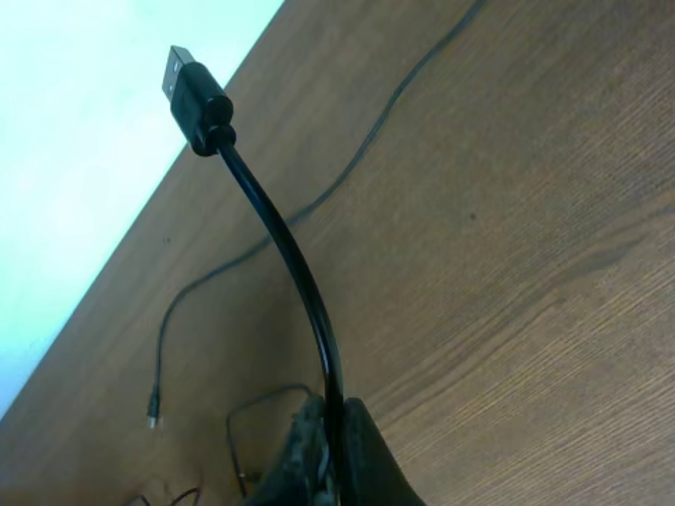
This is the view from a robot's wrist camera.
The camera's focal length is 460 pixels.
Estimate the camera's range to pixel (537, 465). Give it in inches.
It's roughly 12.1 in from the lens.
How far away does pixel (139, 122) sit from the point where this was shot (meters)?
Close to 0.521 m.
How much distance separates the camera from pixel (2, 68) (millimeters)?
Roughly 409 mm.
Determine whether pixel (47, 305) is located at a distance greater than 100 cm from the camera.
No
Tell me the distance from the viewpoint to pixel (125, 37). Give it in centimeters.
44.3 cm from the camera.
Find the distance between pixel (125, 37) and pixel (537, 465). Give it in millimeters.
Best guess: 512 mm.
